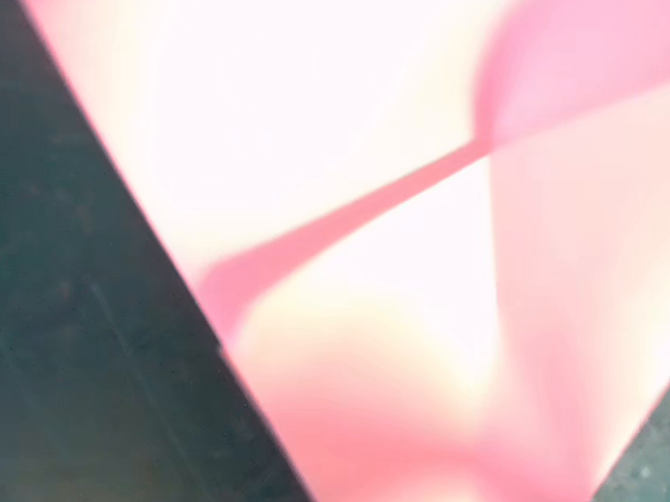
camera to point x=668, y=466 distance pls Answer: 107 mm.
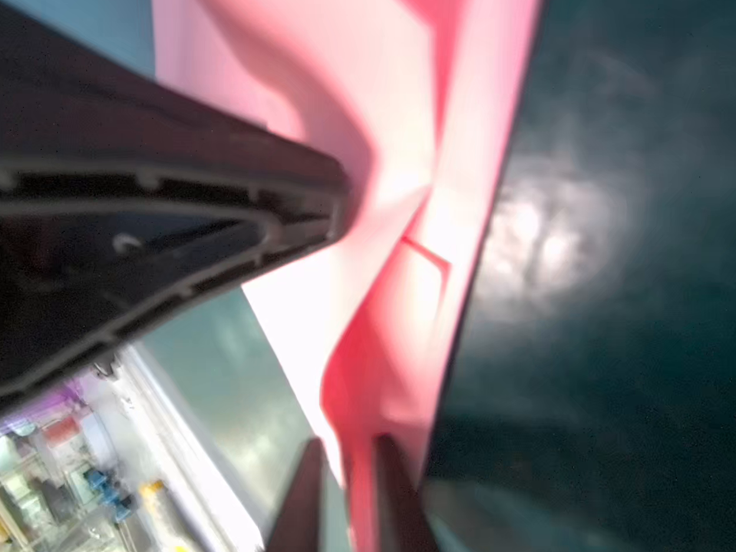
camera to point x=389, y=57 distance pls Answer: 58 mm.
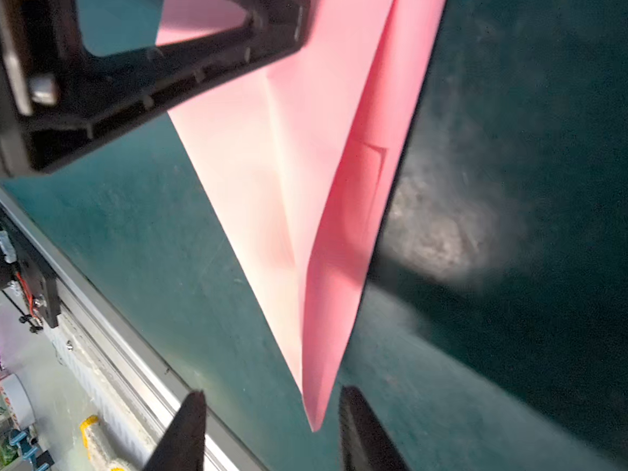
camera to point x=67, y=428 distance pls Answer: 475 mm.
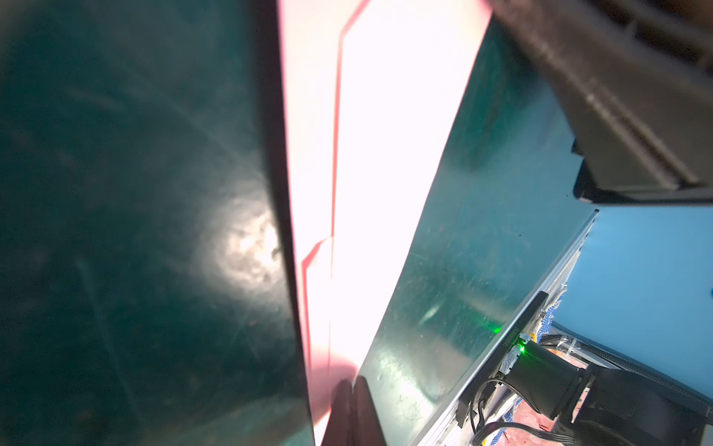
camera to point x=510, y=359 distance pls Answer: 288 mm.
